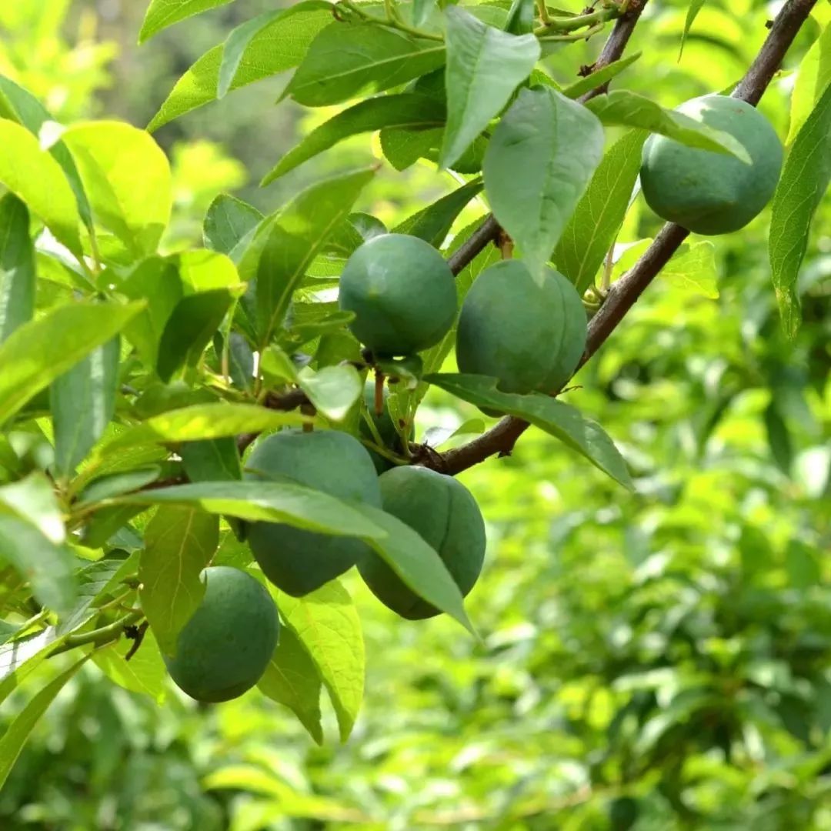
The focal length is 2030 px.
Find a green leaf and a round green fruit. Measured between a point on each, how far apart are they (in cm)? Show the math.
Green leaf: at (266, 506), depth ≈ 53.3 cm
Round green fruit: at (326, 476), depth ≈ 58.5 cm
Offset in the image plane ≈ 1.5 cm
Depth offset = 58.5 - 53.3 = 5.2 cm
Straight-line distance = √(offset in the image plane² + depth offset²) = √(1.5² + 5.2²) = 5.4 cm
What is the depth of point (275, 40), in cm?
70.1
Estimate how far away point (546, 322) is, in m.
0.64
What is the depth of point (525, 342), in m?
0.63
